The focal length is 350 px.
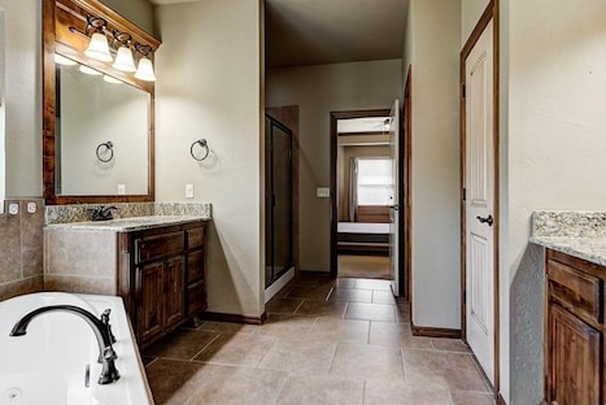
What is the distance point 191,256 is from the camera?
278cm

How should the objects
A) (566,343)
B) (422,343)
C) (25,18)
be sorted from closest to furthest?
(566,343), (25,18), (422,343)

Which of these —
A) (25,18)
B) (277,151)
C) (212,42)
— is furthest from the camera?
(277,151)

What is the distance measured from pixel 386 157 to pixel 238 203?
5.80m

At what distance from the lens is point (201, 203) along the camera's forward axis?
306cm

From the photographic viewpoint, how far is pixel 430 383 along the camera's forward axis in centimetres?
200

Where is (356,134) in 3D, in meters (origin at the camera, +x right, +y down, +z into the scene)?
(1.15, -1.47, 7.67)

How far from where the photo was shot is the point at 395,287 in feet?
12.4

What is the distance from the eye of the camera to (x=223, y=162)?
3.01 metres

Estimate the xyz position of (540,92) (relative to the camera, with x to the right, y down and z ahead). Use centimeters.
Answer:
(108, -50, 160)

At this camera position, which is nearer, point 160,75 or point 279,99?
point 160,75

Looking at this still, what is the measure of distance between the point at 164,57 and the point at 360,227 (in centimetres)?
448

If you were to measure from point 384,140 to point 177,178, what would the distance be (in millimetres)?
5513

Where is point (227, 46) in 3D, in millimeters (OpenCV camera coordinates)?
(-633, -1316, 3014)

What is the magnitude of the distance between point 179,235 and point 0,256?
1003mm

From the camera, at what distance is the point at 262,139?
3.04 m

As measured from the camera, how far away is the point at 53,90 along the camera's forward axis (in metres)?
2.26

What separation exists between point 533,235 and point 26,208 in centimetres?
268

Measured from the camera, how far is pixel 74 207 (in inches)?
94.1

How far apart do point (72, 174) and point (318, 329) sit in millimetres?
2110

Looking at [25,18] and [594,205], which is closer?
[594,205]

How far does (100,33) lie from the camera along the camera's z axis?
8.41 ft

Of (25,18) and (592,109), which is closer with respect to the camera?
(592,109)
